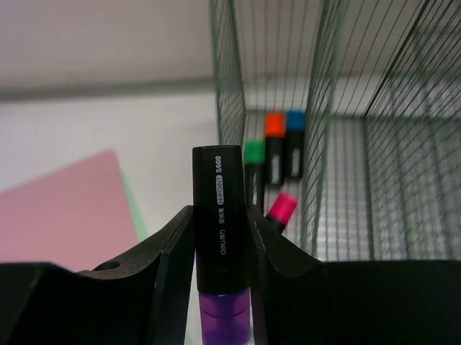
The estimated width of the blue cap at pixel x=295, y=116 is 27 millimetres.
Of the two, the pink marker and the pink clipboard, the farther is the pink clipboard.
